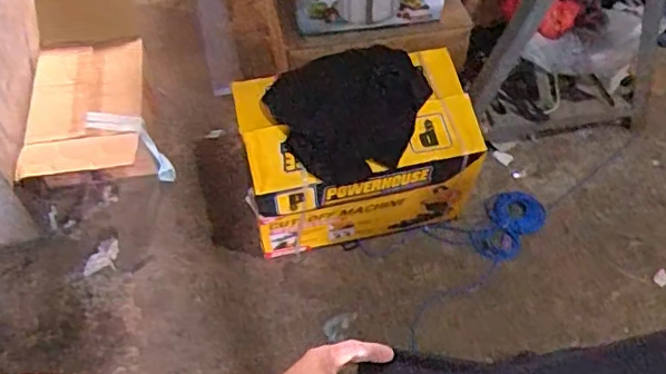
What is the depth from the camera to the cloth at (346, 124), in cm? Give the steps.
Edge pixels: (284, 146), (430, 84)
Actual size parallel to the image plane ≈ 36.7 cm
Size in the image = sqrt((430 - 284)^2 + (146 - 84)^2) = 159 px
Focal length ≈ 620 px
Depth = focal length * actual size / size in the image = 620 * 36.7 / 159 = 143.1 cm
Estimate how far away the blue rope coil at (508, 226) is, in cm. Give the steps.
Edge pixels: (532, 195), (478, 253)
Actual size parallel to the image plane ≈ 22.4 cm
Size in the image = sqrt((532 - 478)^2 + (253 - 195)^2) = 79 px
Depth = focal length * actual size / size in the image = 620 * 22.4 / 79 = 175.8 cm
